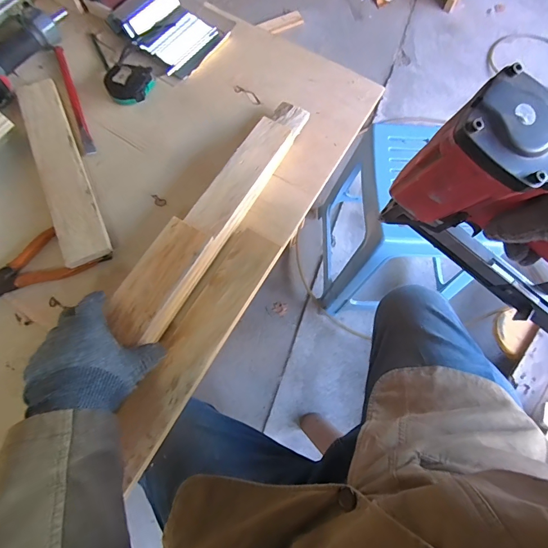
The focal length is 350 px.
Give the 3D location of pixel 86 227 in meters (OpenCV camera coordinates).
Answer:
(-0.263, -0.065, 0.498)

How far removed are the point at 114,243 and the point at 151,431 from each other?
26.5 centimetres

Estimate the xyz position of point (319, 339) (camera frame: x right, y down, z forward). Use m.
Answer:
(0.142, 0.202, 1.095)

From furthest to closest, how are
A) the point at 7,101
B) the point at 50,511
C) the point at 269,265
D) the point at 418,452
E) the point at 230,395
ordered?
the point at 230,395, the point at 7,101, the point at 269,265, the point at 418,452, the point at 50,511

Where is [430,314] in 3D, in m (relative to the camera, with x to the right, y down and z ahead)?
(0.268, 0.069, 0.608)

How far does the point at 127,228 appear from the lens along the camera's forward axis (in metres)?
0.530

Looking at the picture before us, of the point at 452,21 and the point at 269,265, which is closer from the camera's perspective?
the point at 269,265

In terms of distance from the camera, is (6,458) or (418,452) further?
(418,452)

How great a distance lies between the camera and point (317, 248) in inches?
46.40

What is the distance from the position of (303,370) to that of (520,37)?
5.374 ft

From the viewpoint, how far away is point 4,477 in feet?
0.890

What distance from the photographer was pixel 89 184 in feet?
1.765

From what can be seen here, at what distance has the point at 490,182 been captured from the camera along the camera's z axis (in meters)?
0.278

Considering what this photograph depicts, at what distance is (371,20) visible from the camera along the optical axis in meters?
1.499

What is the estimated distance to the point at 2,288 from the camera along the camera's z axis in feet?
1.630

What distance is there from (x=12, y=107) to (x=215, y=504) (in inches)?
26.69

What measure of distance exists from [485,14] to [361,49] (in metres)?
0.555

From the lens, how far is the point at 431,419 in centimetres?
43.9

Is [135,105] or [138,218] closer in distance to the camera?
[138,218]

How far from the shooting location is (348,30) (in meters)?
1.503

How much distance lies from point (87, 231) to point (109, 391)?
0.846 feet

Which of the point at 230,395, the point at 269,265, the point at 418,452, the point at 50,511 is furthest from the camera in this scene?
the point at 230,395

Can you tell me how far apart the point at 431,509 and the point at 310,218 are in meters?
1.038
